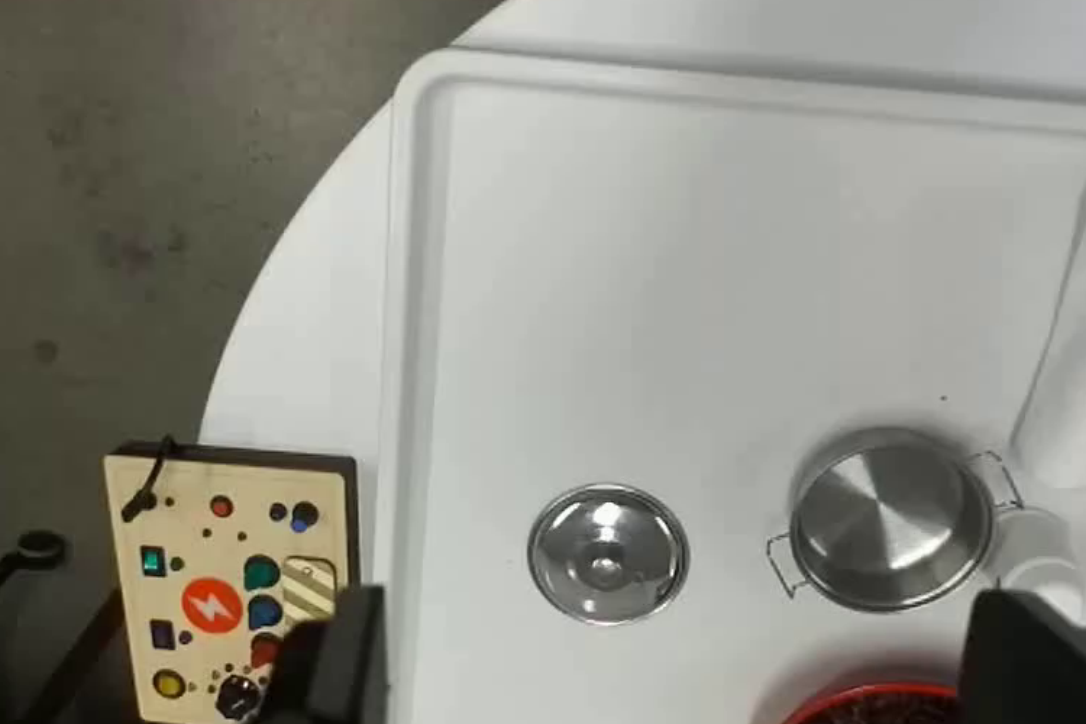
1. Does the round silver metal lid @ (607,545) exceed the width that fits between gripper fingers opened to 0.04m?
yep
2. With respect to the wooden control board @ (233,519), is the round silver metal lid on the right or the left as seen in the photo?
right
